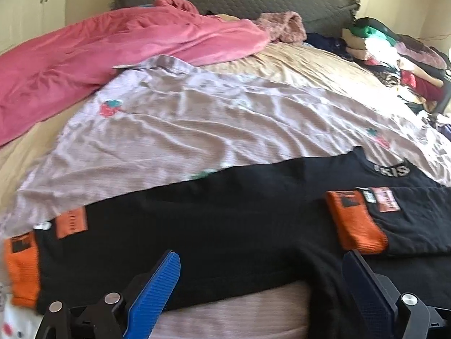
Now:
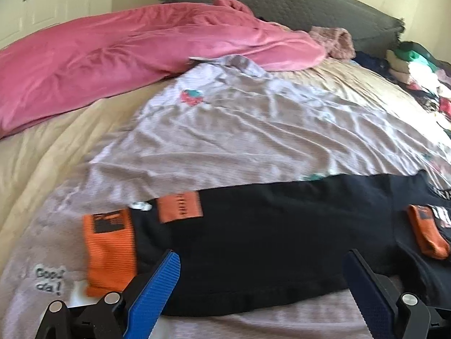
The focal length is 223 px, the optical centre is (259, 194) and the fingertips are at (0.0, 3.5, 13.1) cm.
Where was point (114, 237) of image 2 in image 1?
[24, 255]
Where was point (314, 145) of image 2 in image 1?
[214, 138]
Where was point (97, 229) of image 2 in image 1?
[14, 250]
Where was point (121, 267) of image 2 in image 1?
[30, 280]
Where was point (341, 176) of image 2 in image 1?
[232, 169]
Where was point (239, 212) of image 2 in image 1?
[115, 223]
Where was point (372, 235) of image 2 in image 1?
[261, 236]
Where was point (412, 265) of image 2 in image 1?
[313, 270]
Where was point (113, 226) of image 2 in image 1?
[23, 246]
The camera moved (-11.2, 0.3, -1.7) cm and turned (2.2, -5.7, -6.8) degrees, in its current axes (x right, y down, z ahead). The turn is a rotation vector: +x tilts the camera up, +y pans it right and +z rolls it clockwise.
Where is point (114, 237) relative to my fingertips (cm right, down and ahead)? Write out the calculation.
Match in image 1: (24, 255)
Lens distortion: too large to triangulate
Estimated depth ≈ 16.5 cm
Right of the camera ≈ -12.9 cm
Down from the camera ≈ 3.9 cm
Offset = (right, down, depth) − fingertips = (-12.9, 3.9, 16.5) − (0.0, 3.5, 13.1) = (-12.9, 0.4, 3.4) cm
Between the fingers? no
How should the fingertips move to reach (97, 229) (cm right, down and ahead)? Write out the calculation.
Match in image 1: (14, 250)
Lens distortion: too large to triangulate
Estimated depth ≈ 16.0 cm
Right of the camera ≈ -14.5 cm
Down from the camera ≈ 3.2 cm
Offset = (right, down, depth) − fingertips = (-14.5, 3.2, 16.0) − (0.0, 3.5, 13.1) = (-14.5, -0.3, 2.9) cm
Between the fingers? no
